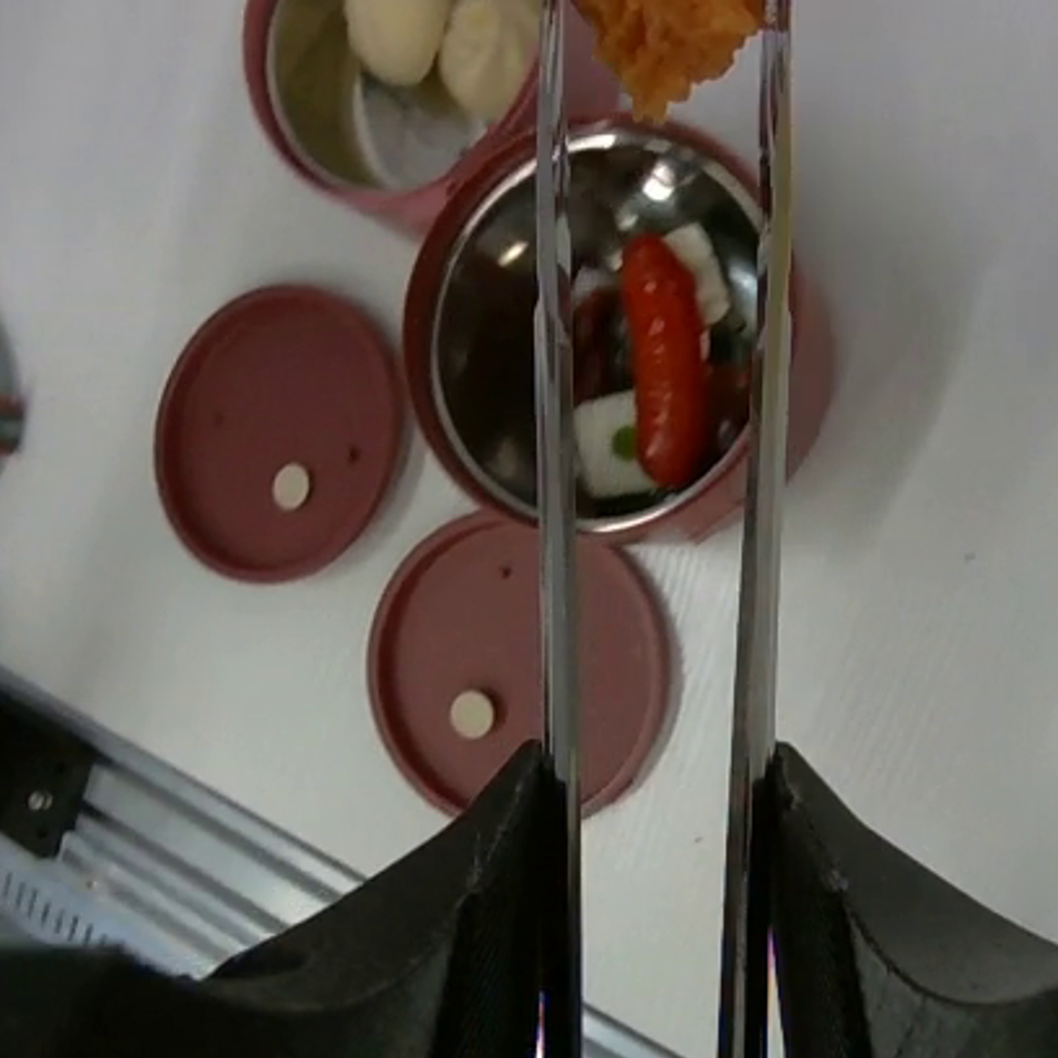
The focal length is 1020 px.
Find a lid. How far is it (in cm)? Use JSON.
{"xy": [278, 442], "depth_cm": 49.0}
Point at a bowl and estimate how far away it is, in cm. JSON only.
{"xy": [641, 175], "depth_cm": 35.1}
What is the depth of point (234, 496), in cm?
49.9
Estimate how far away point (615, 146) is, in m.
0.341
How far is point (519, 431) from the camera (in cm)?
39.0
